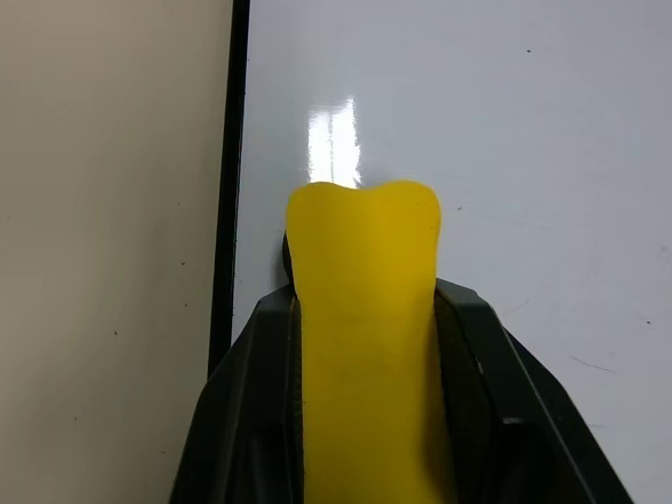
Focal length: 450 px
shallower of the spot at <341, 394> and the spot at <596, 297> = spot at <341, 394>
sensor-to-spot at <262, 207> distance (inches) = 4.3
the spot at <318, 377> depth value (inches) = 3.2
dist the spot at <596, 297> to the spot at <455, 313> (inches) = 2.3
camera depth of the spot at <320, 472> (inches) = 3.0
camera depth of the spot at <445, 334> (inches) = 3.3
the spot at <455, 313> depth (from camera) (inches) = 3.2
